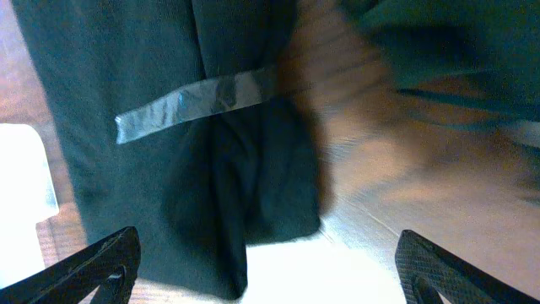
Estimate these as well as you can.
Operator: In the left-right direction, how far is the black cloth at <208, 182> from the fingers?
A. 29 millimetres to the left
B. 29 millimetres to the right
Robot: A.
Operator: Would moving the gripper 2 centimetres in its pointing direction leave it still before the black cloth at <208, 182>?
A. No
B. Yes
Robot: B.
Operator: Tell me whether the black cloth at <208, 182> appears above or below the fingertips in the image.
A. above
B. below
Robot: A.
